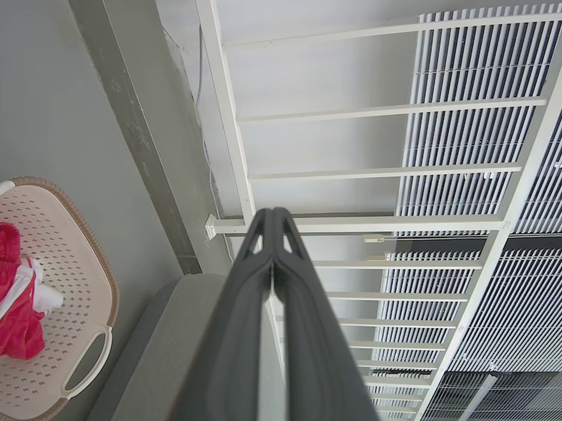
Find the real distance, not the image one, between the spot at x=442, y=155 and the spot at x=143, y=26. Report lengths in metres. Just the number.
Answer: 0.871
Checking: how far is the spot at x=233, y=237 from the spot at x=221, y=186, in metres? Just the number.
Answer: 0.260
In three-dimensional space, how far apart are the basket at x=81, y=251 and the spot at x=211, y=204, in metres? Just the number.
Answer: 0.657
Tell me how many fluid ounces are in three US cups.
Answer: 24 fluid ounces
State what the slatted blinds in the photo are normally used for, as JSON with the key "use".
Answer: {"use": "controlling light and privacy at a window"}
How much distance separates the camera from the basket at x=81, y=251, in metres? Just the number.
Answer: 0.429
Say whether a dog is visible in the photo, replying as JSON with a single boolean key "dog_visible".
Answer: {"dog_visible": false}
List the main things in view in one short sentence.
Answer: There is a light pink basket holding a red cloth and a white item, a grey box-like surface, a white barred frame, slatted blinds and a dark gripper.
